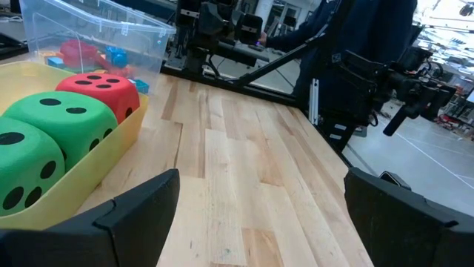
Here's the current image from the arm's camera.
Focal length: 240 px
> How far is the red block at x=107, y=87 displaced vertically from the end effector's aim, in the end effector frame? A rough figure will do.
1 cm up
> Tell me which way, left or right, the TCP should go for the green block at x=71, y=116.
left
